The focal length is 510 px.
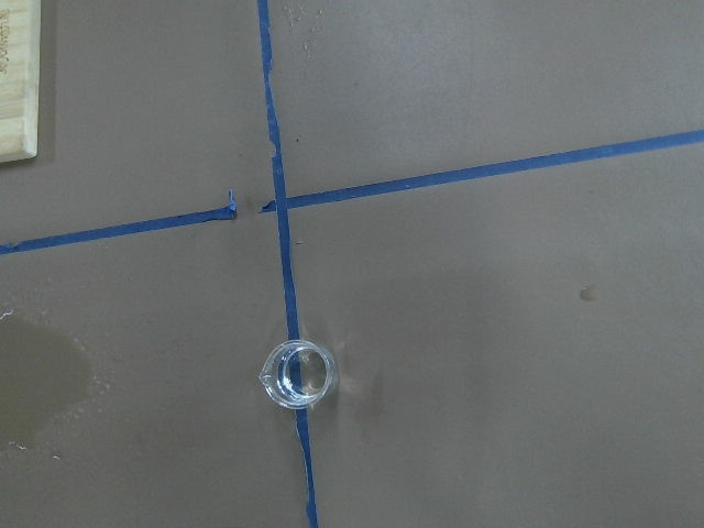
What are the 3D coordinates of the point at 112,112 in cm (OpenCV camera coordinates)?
(-23.2, -14.4, 49.1)

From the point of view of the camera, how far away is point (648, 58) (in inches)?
17.03

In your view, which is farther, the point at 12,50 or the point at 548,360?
the point at 12,50

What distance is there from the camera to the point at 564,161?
1.404 feet

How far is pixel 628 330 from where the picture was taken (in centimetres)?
40.1

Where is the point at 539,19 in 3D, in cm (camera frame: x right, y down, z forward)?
(16.5, -21.6, 45.0)

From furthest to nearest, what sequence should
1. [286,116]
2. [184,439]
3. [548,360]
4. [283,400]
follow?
[286,116] > [184,439] > [548,360] > [283,400]

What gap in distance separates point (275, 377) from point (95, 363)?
0.172m

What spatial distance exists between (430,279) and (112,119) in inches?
13.37

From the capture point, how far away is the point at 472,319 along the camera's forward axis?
0.417 meters

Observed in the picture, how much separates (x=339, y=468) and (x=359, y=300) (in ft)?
0.448

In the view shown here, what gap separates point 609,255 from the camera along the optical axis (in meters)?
0.412

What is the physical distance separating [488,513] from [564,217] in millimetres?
243

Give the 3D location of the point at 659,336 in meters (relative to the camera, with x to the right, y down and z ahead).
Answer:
(0.240, 0.058, 0.398)

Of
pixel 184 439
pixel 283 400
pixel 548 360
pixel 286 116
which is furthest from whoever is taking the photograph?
pixel 286 116

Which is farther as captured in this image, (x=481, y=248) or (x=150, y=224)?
(x=150, y=224)

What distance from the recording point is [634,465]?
1.266ft

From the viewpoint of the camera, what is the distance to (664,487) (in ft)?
1.249

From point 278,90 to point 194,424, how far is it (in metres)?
0.307

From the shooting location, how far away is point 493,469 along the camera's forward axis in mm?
398

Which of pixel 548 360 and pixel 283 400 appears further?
pixel 548 360

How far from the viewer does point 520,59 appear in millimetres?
447

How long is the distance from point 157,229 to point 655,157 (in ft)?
1.424
